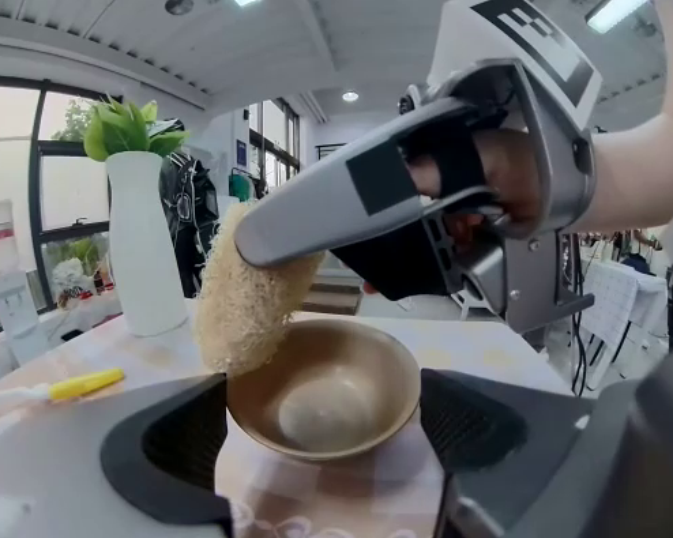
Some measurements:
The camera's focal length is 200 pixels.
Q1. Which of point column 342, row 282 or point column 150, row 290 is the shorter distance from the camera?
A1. point column 150, row 290

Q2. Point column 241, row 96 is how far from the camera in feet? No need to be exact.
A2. 7

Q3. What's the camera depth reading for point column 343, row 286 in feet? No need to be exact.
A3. 8

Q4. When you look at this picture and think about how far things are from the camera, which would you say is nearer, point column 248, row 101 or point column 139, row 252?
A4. point column 139, row 252

